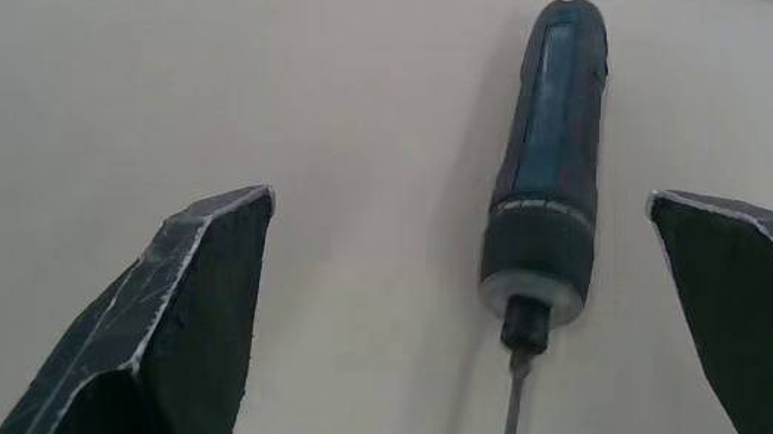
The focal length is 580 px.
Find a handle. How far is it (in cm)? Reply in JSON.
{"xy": [546, 159], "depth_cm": 19.4}
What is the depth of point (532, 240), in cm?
17.1
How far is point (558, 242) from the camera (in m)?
0.171
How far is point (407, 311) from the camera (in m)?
0.196
